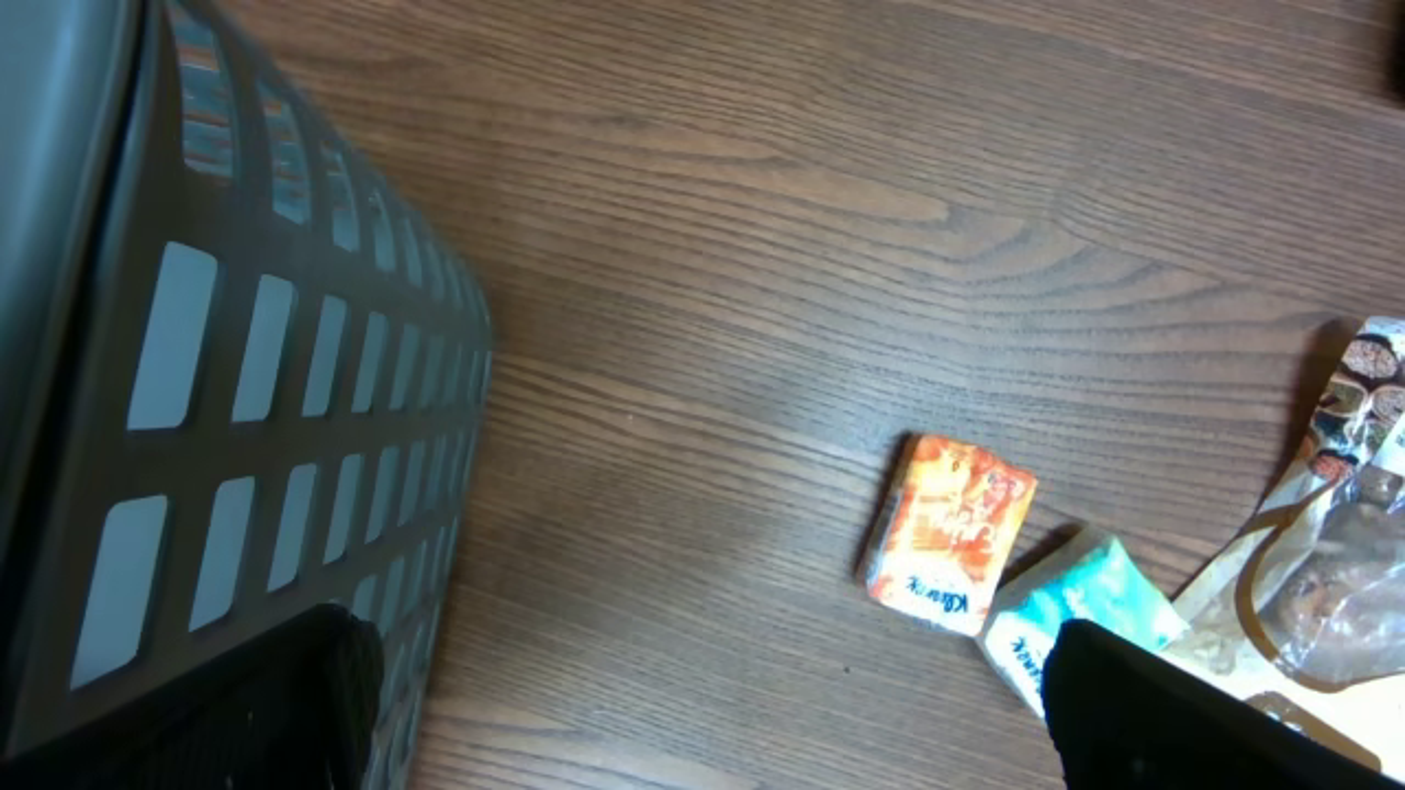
Does moving the orange pack to the image centre require decreasing its x-coordinate? Answer: yes
For someone looking through this camera's viewfinder, is the black slotted basket at x=246, y=369 on their left or right? Answer: left
